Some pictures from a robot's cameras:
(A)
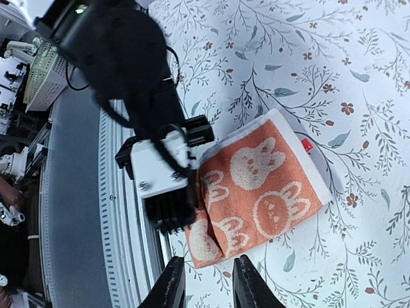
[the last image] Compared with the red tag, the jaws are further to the left in the image.
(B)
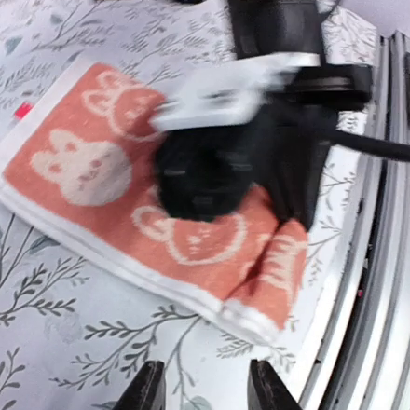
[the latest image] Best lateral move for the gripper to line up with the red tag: left.
